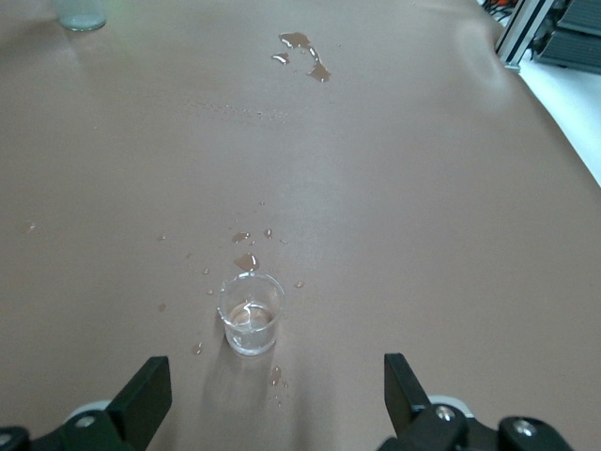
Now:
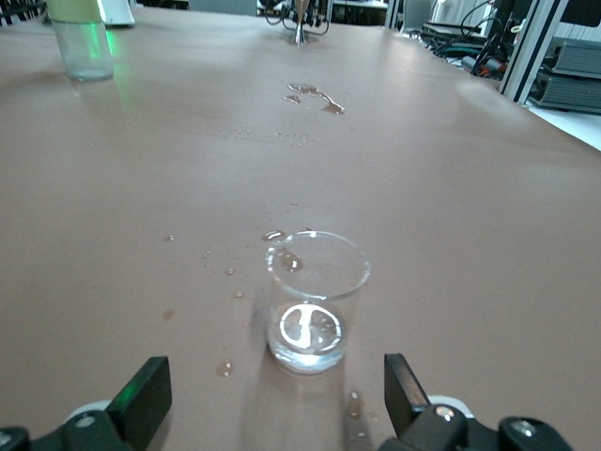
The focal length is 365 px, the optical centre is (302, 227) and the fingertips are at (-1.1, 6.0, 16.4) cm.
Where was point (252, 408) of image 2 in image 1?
[212, 378]
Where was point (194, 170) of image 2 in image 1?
[182, 162]
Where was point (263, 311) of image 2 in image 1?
[226, 306]
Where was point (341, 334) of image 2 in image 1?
[274, 327]
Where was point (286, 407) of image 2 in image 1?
[232, 377]
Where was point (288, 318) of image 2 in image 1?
[240, 315]
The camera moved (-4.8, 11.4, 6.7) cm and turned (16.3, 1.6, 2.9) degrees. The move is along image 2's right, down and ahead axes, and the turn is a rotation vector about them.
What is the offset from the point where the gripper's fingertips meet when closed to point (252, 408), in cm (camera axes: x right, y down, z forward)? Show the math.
Same point in image 1: (212, 378)
Lens distortion: small
Without the rotation = (212, 378) rotated by (-16.3, -1.6, -2.9) degrees = (195, 528)
Parallax in y = 528 − 408 = 120 px
Pixels from centre = 528 − 227 = 301 px
Depth = (focal length × move down − pixels from centre × move ahead) / parallax = (365 × 11.4 − 301 × 6.7) / 120 = (4161 − 2016.7) / 120 = 2144.3 / 120 = 17.9 cm
Right of the camera = (x − centre x) × depth / focal length = (252 − 302) × 17.9 / 365 = -2.5 cm
Down from the camera = (y − centre y) × depth / focal length = (408 − 227) × 17.9 / 365 = 8.9 cm
Offset = (right, down, depth) − fingertips = (-2.5, 8.9, 17.9) − (-1.1, 6.0, 16.4) = (-1.4, 2.9, 1.5) cm
Between the fingers? no
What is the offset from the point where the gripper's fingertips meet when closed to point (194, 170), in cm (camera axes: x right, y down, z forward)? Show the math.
Same point in image 1: (182, 162)
Lens distortion: small
Without the rotation = (182, 162) rotated by (-16.3, -1.6, -2.9) degrees = (171, 273)
Parallax in y = 273 − 170 = 103 px
Pixels from centre = 273 − 227 = 46 px
Depth = (focal length × move down − pixels from centre × move ahead) / parallax = (365 × 11.4 − 46 × 6.7) / 103 = (4161 − 308.2) / 103 = 3852.8 / 103 = 37.4 cm
Right of the camera = (x − centre x) × depth / focal length = (194 − 302) × 37.4 / 365 = -11.1 cm
Down from the camera = (y − centre y) × depth / focal length = (170 − 227) × 37.4 / 365 = -5.8 cm
Offset = (right, down, depth) − fingertips = (-11.1, -5.8, 37.4) − (-1.1, 6.0, 16.4) = (-10.0, -11.8, 21.0) cm
Between the fingers? no
